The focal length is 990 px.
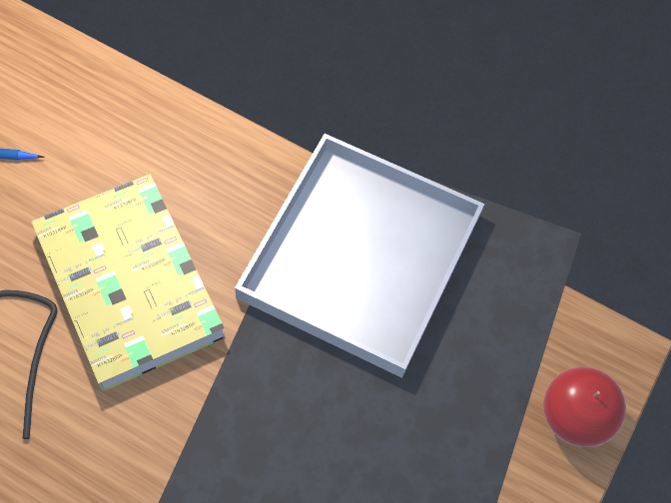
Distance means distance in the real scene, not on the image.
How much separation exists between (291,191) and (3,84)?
1.112 feet

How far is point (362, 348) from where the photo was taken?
2.995 feet

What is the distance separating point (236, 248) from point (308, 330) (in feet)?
0.375

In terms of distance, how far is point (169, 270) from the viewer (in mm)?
935

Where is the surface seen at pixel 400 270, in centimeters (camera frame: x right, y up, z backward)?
(6.4, -1.9, -97.4)

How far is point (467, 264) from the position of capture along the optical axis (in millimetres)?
984

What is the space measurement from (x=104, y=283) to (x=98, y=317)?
34mm

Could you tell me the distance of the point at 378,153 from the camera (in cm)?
201.9

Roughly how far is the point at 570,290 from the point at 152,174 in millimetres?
437

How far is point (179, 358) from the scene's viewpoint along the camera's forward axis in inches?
36.47

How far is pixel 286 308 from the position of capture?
0.926 m

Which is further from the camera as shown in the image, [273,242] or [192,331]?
[273,242]

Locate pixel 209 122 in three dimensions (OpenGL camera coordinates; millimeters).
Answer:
(-133, 137, -1038)

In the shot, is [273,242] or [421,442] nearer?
[421,442]

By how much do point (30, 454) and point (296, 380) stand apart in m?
0.249

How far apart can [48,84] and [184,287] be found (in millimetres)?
295

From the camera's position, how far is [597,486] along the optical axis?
2.945 feet

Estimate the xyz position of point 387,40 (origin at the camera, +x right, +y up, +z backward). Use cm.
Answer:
(11.3, 45.7, -214.0)

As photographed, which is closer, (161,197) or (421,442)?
(421,442)

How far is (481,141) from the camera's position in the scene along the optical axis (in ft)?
6.706

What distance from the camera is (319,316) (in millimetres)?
948
